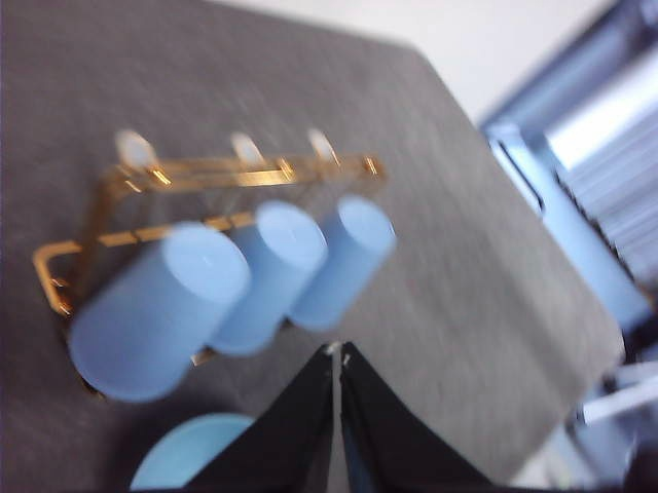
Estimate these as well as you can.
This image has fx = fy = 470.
Query: Which is farther away in this picture, pixel (63, 24) or pixel (197, 69)?
Result: pixel (197, 69)
Query: Which is farther away in this picture, pixel (37, 263) or pixel (223, 30)?
Result: pixel (223, 30)
Query: Determine whether pixel (251, 107) is located at a distance greater than 80 centimeters from the camera. Reply YES or NO.
Result: NO
Query: In this picture, how far from the camera is pixel (396, 278)? Roughly is fine.
Result: 60 centimeters
